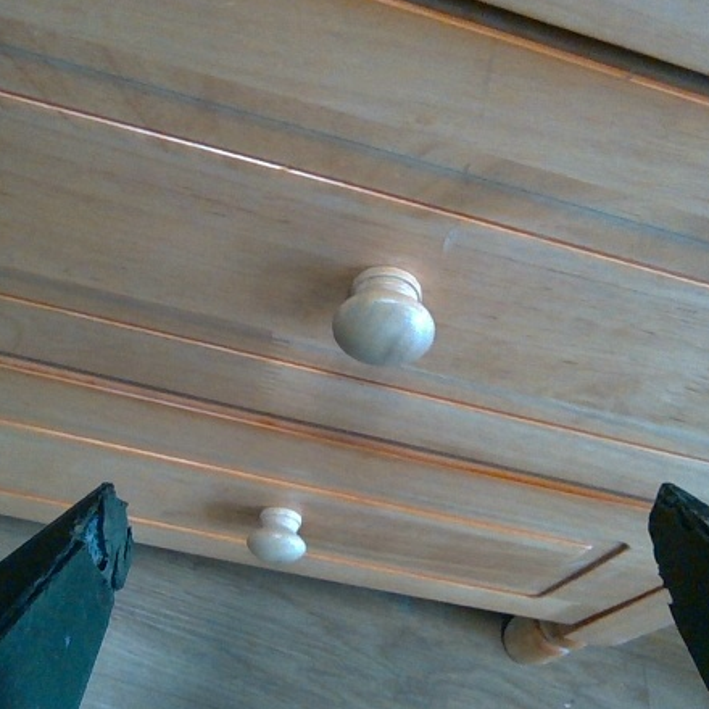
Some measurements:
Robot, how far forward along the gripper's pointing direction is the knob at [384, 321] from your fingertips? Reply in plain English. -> The along-axis distance from the fingertips to the knob at [384, 321] works out to 62 mm.
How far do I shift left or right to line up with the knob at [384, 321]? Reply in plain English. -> Centering the tool tip on the knob at [384, 321] calls for a sideways translation of 7 mm to the right.
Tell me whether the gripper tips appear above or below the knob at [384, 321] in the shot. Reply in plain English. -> The gripper tips appear below the knob at [384, 321] in the shot.
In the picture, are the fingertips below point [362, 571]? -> No.
